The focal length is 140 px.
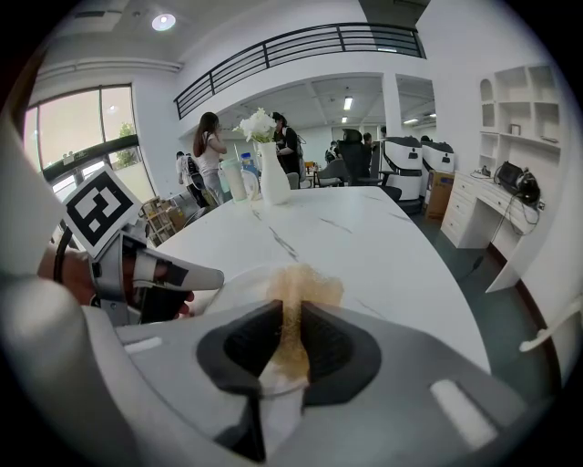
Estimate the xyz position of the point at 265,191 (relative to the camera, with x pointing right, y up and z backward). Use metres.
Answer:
(-0.090, 0.142, -0.454)

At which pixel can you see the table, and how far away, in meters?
[355,242], 0.237 meters

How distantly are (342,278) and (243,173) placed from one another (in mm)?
532

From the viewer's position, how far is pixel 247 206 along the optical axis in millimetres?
520

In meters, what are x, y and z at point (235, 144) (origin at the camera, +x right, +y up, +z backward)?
(-2.307, 3.632, -4.810)

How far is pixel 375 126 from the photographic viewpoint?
183.85 inches

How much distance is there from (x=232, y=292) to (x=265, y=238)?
14.2 cm

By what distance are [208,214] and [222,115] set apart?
170.01 inches

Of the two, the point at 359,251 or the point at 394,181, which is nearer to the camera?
the point at 359,251

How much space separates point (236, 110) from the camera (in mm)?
2903

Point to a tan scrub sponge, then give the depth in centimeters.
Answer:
(296, 286), 11.3 centimeters

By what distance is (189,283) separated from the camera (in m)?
0.13

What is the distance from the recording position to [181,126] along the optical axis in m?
2.77

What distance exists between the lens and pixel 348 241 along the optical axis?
0.24 metres

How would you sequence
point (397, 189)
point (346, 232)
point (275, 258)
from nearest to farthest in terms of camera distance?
point (275, 258)
point (346, 232)
point (397, 189)

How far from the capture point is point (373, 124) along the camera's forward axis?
15.294ft

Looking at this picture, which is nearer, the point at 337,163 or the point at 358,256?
the point at 358,256

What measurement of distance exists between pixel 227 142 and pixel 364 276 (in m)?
6.26

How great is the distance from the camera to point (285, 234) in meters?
0.29

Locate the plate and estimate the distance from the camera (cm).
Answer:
(228, 290), 17.7 cm
